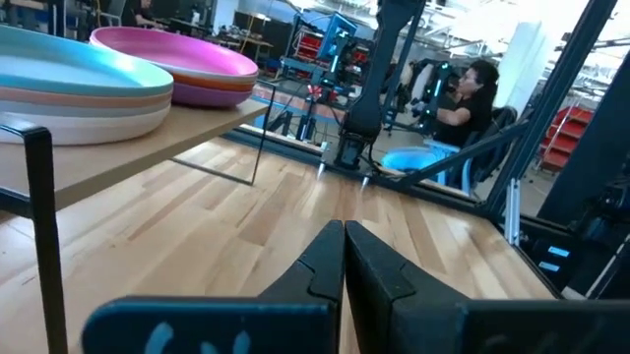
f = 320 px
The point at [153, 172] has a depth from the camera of 20.2 inches.
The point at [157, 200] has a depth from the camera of 17.5 inches.
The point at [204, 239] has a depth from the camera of 15.4 inches.
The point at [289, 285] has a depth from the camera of 2.5 inches.
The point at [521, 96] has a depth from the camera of 129.7 inches.
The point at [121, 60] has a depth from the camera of 12.3 inches.
